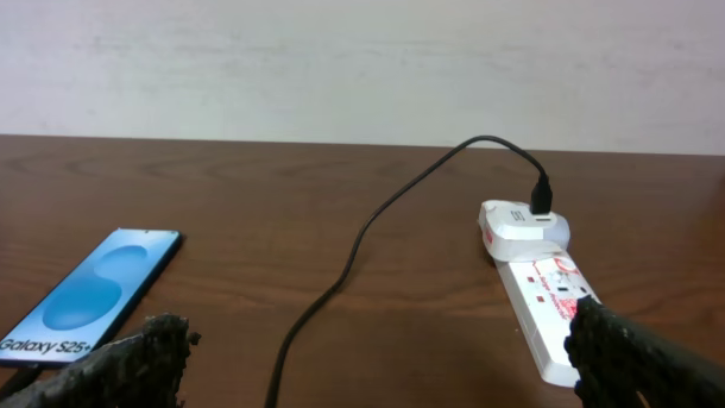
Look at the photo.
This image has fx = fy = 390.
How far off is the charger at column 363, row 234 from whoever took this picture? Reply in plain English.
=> The charger at column 363, row 234 appears at a camera distance of 0.400 metres.
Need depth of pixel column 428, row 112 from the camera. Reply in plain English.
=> Pixel column 428, row 112 lies at roughly 0.595 metres from the camera.
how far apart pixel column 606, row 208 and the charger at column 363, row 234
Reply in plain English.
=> Between pixel column 606, row 208 and the charger at column 363, row 234, the distance is 0.300 metres.
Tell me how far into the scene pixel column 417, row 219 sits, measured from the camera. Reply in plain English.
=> Pixel column 417, row 219 sits 0.437 metres from the camera.
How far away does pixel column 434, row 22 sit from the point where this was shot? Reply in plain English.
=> From the look of it, pixel column 434, row 22 is 0.530 metres from the camera.
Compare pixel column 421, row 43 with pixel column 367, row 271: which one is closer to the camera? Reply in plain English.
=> For pixel column 421, row 43 versus pixel column 367, row 271, closer to the camera is pixel column 367, row 271.
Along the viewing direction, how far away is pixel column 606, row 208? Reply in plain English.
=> The distance from the camera to pixel column 606, row 208 is 0.458 metres.
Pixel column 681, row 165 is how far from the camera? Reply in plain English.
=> From the lens, pixel column 681, row 165 is about 0.565 metres away.
